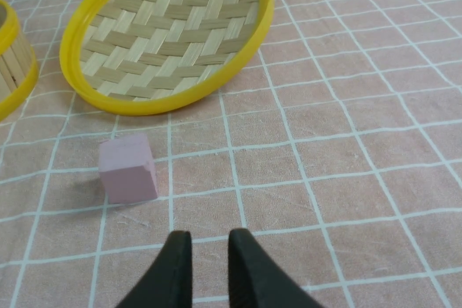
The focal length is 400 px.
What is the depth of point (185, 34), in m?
0.414
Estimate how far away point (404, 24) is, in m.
0.413
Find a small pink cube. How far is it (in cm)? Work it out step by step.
Position in the image: (127, 168)
Edges: (119, 137), (134, 202)
Size in the image = √((134 − 119)² + (202 − 137)²) = 67 px
Actual size ≈ 4.7 cm
Distance from the camera = focal length × actual size / size in the image = 400 × 4.7 / 67 = 28.1 cm
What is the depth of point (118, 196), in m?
0.279
